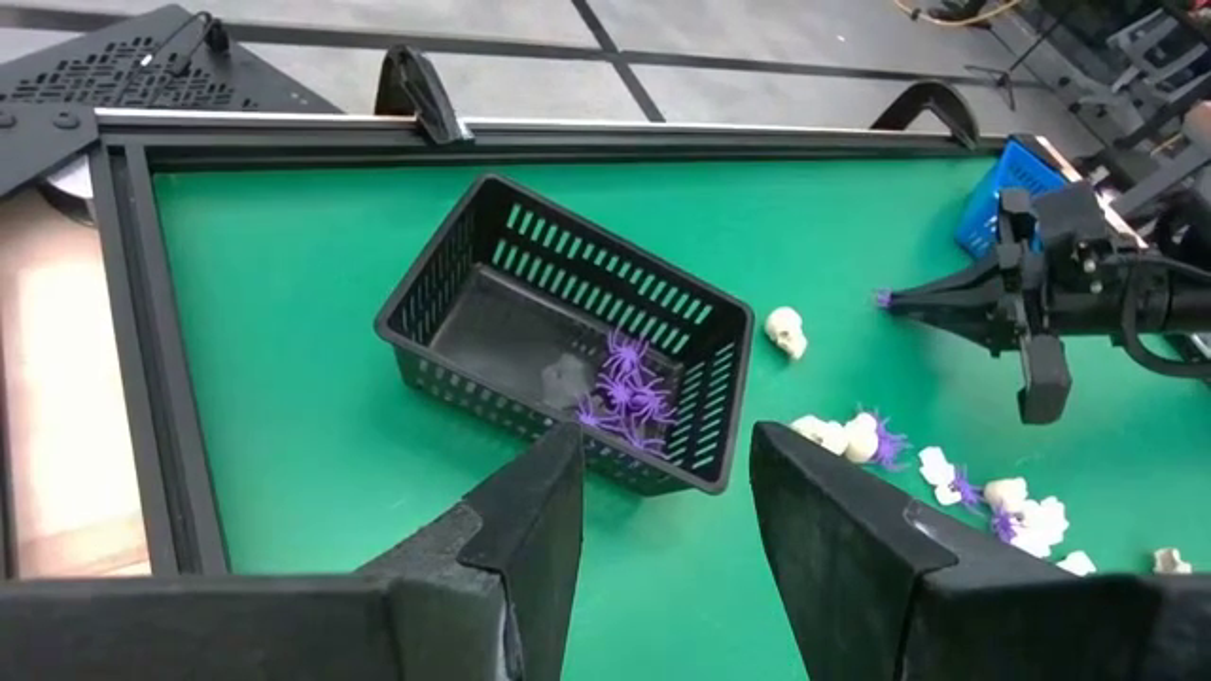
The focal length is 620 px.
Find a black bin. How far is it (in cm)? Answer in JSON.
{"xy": [564, 345], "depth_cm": 33.4}
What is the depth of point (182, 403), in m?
0.224
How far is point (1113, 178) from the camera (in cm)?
212.9
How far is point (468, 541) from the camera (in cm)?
6.5
